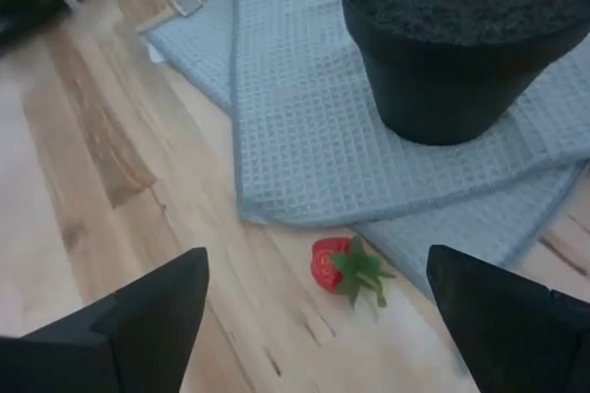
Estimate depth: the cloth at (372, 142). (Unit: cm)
23.6 centimetres
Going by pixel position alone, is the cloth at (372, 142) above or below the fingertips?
above
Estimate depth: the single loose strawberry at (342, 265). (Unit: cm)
18.1 centimetres
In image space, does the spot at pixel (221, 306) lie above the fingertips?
no
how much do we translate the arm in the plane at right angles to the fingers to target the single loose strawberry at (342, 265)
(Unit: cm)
right 1.9 centimetres, down 4.0 centimetres
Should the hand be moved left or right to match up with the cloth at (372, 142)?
right
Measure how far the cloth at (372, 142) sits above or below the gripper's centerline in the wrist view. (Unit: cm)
up 0.8 centimetres
